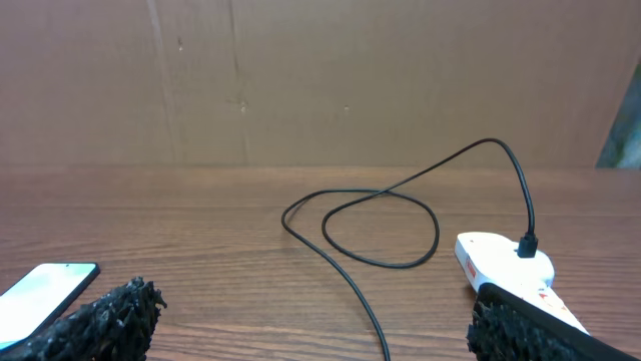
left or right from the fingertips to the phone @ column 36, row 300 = left
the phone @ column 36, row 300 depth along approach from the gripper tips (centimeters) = 17.3
